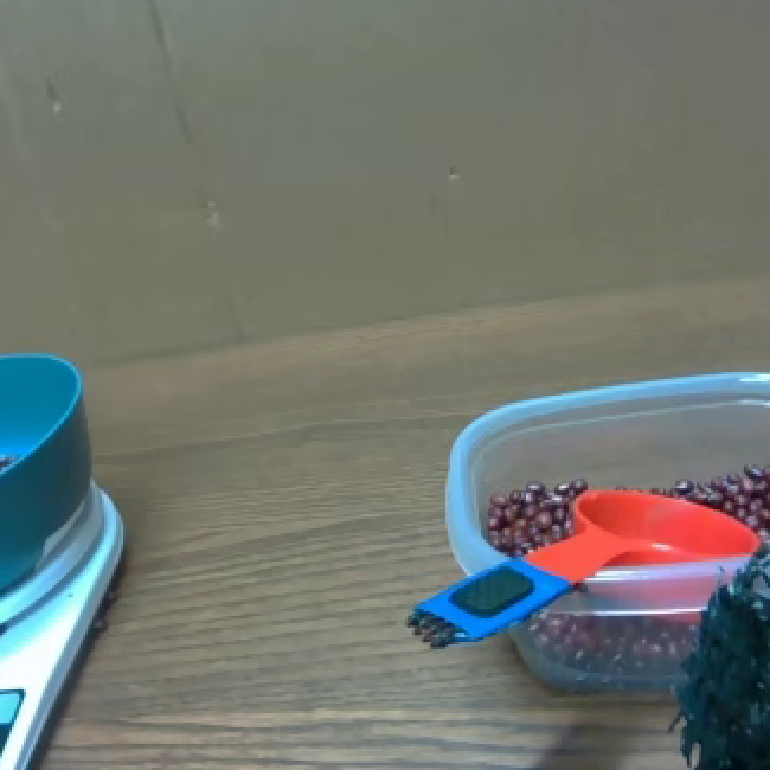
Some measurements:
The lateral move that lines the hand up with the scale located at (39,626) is 5in to the left.
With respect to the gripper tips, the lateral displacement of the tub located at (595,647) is 4in to the right.
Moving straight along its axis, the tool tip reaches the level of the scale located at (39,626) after 8in.
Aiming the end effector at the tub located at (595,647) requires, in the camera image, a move down.
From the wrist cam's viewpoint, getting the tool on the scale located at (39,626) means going down.
